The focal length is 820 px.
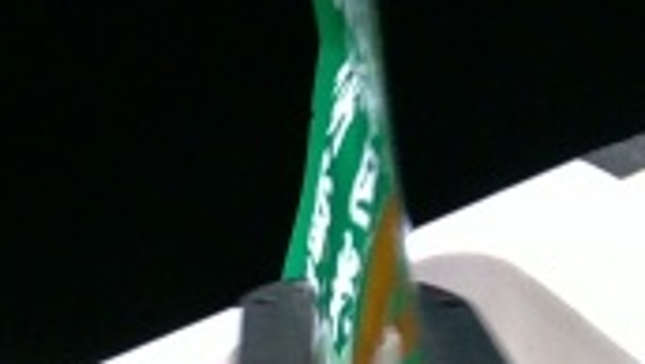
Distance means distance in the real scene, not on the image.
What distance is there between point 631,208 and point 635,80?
89.4 cm

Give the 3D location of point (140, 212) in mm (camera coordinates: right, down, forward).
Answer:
(-209, 35, 928)

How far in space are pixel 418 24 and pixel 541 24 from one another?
18.5 cm

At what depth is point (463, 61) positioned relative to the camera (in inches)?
43.51

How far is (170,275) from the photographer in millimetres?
981

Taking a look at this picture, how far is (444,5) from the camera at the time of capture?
1057 mm

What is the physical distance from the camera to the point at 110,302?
96.2 centimetres

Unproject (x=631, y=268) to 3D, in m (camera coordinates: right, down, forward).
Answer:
(0.138, 0.040, 0.373)

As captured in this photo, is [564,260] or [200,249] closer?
[564,260]

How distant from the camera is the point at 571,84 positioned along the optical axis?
1194 millimetres

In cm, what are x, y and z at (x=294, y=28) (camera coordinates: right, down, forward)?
(-3.3, -16.5, 91.7)

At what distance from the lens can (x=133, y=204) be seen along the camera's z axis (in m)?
0.921

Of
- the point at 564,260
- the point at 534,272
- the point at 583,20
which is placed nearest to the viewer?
the point at 534,272

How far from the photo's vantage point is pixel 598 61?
1.193 metres

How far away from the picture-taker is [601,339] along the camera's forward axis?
210 mm

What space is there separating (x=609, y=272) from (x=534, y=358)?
0.150 m

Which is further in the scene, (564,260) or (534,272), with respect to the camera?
(564,260)

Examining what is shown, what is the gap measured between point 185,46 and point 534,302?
2.272 ft

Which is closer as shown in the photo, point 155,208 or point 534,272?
point 534,272

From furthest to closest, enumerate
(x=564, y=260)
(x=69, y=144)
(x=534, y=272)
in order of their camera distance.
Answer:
(x=69, y=144), (x=564, y=260), (x=534, y=272)

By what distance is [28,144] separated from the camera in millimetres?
842

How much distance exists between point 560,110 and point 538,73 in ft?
0.267

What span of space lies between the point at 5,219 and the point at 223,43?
30.2 centimetres
